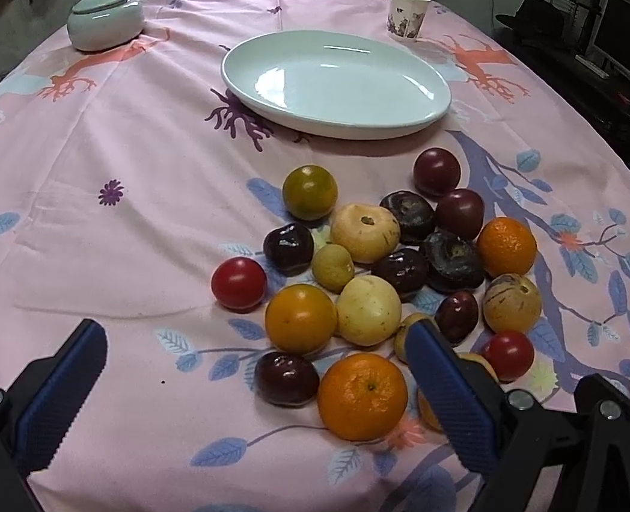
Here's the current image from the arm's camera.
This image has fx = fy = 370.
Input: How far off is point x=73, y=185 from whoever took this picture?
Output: Measured from the camera, point x=73, y=185 is 0.264 m away.
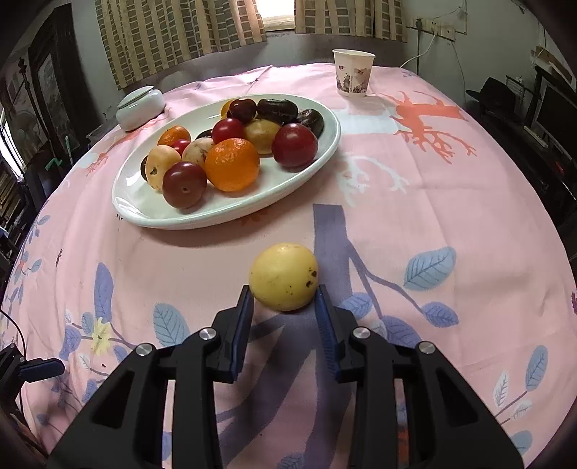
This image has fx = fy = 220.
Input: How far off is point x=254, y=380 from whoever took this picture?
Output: Measured from the camera, point x=254, y=380 is 0.102 m away.
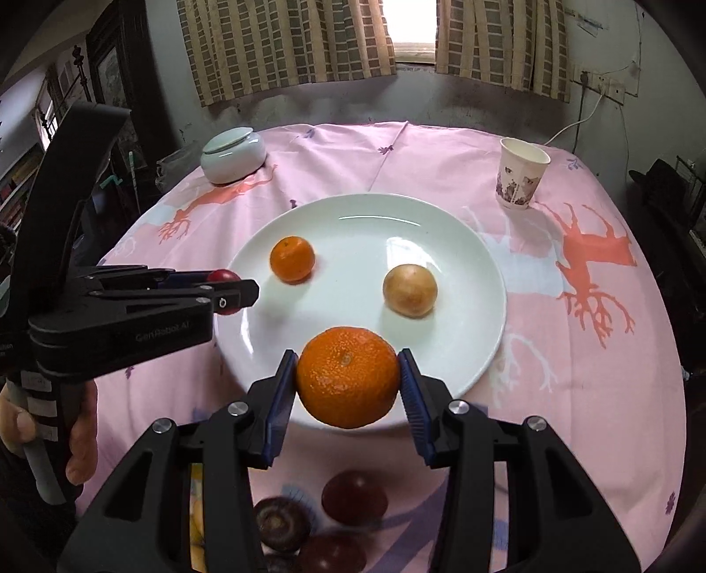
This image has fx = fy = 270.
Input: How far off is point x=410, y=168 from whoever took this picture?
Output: Measured from the camera, point x=410, y=168 is 0.395 m away.
